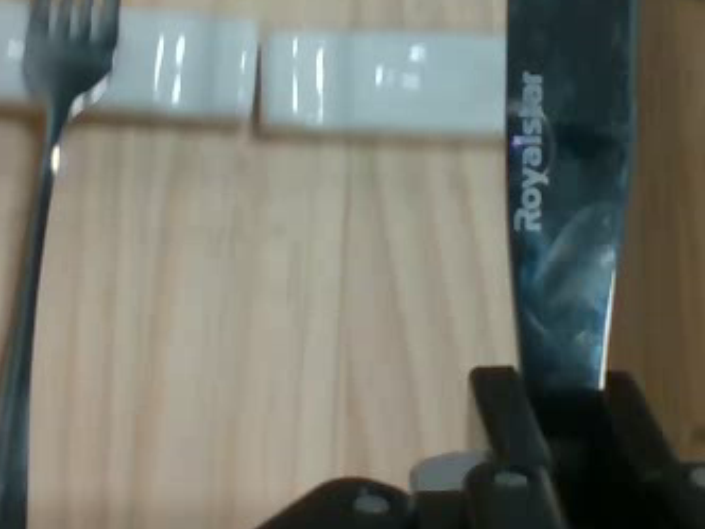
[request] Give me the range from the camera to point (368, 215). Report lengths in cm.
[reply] 41.3 cm
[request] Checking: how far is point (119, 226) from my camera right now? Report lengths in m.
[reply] 0.407 m
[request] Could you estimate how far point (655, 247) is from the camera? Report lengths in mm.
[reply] 417 mm
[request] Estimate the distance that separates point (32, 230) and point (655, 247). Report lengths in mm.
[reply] 199 mm
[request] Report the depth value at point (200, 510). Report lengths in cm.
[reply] 39.0 cm
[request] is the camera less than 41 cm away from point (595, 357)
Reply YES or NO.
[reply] YES
